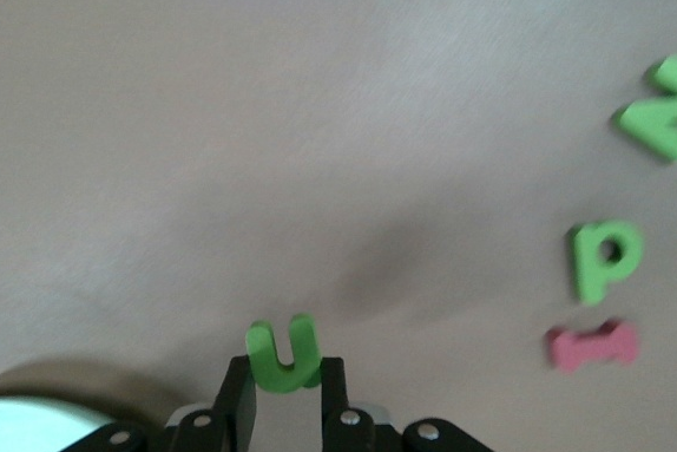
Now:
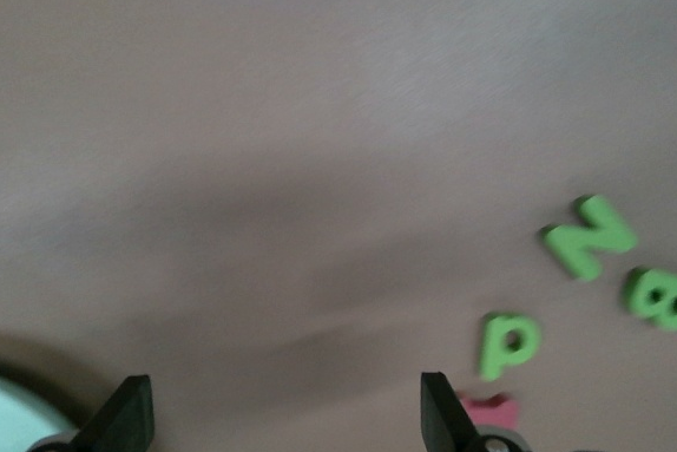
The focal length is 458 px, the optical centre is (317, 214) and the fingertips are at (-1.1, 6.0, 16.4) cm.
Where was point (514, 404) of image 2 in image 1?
[630, 327]
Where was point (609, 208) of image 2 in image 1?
out of view
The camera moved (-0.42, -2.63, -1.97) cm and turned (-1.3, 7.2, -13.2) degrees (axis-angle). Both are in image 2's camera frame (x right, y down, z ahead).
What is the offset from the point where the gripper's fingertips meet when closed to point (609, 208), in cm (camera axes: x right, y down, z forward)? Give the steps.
Match in image 1: out of view, so can't triangulate
Depth by eye ~ 21.0 cm
Right of the camera = (x - centre x) * depth / focal length = (609 - 317) * 21.0 / 458 = 13.4 cm
Down from the camera = (y - centre y) * depth / focal length = (208 - 214) * 21.0 / 458 = -0.3 cm
Offset = (right, down, depth) - fingertips = (13.4, -0.3, 21.0) - (-1.1, 6.0, 16.4) = (14.5, -6.3, 4.6) cm
Between the fingers? no
